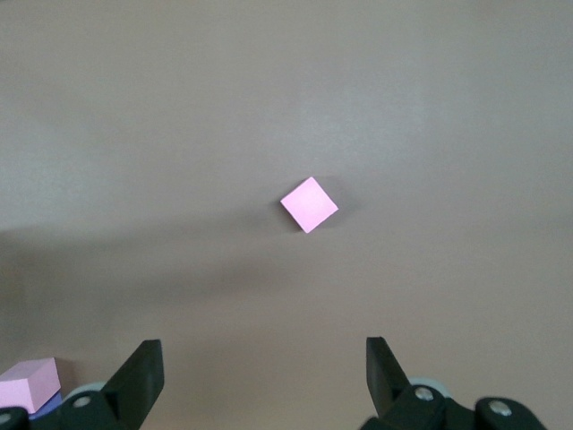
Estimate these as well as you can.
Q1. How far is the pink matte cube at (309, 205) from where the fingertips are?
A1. 35.7 centimeters

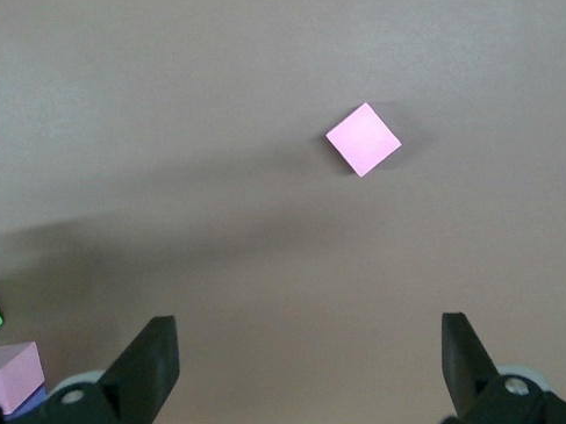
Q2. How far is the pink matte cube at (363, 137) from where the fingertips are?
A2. 35.2 centimeters

